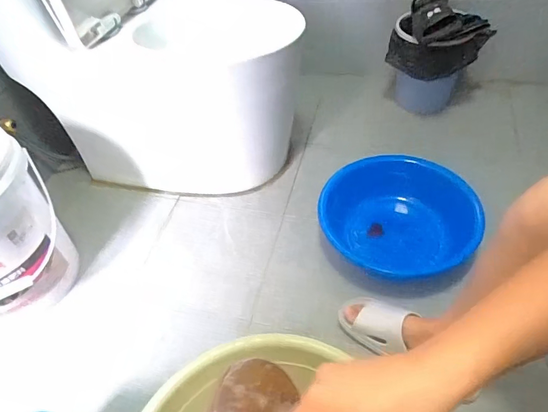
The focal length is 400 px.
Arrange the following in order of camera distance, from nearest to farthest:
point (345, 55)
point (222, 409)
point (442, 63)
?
point (222, 409) < point (442, 63) < point (345, 55)

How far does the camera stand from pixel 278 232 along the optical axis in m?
1.009

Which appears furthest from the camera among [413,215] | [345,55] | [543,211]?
[345,55]

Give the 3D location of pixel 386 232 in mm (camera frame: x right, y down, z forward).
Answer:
(272, 65, 971)

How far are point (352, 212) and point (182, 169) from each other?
465 mm

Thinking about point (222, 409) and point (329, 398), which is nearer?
point (329, 398)

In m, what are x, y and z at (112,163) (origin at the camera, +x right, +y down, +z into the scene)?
(-0.425, -0.111, 1.056)

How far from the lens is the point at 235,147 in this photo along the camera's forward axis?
3.506 ft

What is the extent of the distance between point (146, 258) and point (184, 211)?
0.153m

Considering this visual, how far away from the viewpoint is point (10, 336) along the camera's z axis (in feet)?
2.665

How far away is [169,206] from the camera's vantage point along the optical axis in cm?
107.5

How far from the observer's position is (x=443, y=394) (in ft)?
0.842

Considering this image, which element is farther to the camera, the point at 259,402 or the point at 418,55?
the point at 418,55

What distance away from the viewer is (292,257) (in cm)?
96.1

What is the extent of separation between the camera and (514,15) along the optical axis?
1067 mm

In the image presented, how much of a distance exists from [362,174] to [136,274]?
59.0 centimetres

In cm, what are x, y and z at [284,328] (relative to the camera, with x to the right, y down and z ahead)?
(2.2, 25.3, 82.9)

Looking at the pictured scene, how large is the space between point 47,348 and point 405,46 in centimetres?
107.8

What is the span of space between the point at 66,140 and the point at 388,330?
90.4 centimetres

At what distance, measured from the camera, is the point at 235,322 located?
0.828m

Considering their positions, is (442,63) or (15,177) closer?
(15,177)

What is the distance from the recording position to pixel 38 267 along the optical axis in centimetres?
80.3

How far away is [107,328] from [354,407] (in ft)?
2.395
